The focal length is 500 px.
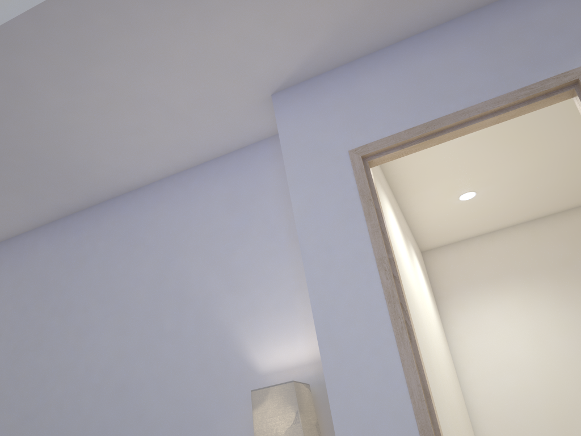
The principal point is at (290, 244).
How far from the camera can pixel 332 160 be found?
2.16 meters

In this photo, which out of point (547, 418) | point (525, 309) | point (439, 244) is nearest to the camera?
point (547, 418)

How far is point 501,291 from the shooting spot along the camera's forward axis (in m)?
4.37

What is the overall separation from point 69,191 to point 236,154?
0.99 m

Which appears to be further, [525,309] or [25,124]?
[525,309]

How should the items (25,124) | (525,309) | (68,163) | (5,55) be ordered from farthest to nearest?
(525,309), (68,163), (25,124), (5,55)

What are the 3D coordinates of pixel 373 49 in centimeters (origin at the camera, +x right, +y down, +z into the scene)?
(37, -87, 224)

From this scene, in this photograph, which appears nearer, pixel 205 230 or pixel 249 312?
pixel 249 312

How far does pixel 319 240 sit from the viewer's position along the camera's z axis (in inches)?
81.0

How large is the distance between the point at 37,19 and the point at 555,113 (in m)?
2.72

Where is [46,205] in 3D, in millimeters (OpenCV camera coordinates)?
(-1432, -234, 2952)

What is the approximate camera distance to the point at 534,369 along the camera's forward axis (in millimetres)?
4086

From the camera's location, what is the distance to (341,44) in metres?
2.18

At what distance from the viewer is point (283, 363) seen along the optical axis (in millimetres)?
2266

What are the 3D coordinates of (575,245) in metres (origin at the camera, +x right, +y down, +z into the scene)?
(2.42, 0.00, 4.26)

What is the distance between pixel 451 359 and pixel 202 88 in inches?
120

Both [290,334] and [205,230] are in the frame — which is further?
[205,230]

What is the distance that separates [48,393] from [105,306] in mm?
547

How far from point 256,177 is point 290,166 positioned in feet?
1.51

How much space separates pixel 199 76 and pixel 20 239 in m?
1.78

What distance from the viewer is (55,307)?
9.49 feet

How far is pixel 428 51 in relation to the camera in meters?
2.15

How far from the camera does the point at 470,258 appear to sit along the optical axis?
4558 millimetres
